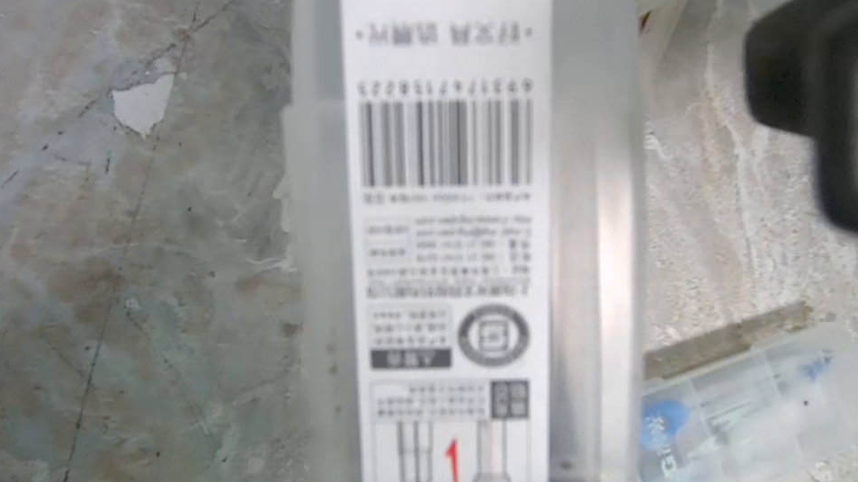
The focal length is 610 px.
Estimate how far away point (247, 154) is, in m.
0.192
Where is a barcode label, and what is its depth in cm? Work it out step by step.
Position in the image: (426, 143)
Endpoints: (359, 144), (532, 141)
Span in pixels = √((532 − 359)² + (144 − 141)²) = 173 px
Actual span ≈ 2.1 cm
Distance = focal length × actual span ÷ span in pixels = 610 × 2.1 ÷ 173 = 7.4 cm
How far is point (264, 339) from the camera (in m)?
0.179
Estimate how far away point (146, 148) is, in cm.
18.3
